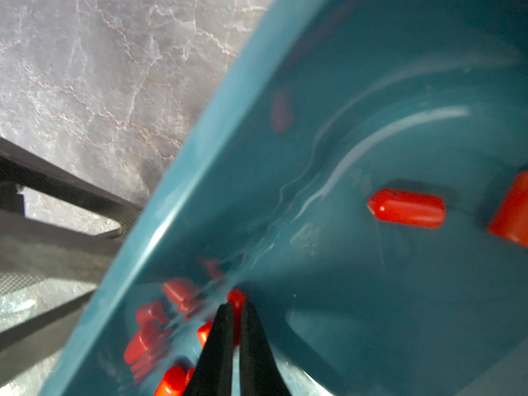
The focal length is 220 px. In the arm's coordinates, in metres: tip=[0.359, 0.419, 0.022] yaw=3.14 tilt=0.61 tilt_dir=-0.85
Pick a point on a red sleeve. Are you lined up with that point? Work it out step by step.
Red sleeve: pixel (236, 296)
Where the gripper would land if lowered vertically: (239, 314)
Error right in the picture ≈ 0.001 m
Error up in the picture ≈ 0.009 m
Picture right, in the arm's axes = (cos(yaw), sin(yaw)) = (cos(3.14), sin(3.14)) = (-1.000, 0.002)
Picture up, in the arm's axes = (-sin(yaw), cos(yaw)) = (-0.002, -1.000)
Move = error right × picture right + error up × picture up = 0.001 × (-1.000, 0.002) + 0.009 × (-0.002, -1.000) = (-0.001, -0.009) m
New position = tip + move = (0.359, 0.419) + (-0.001, -0.009) = (0.358, 0.410) m
Length of the move = √((-0.001)² + (-0.009)²) = 0.009 m
Lined up (within 0.02 m)? 0.009 < 0.02, so yes
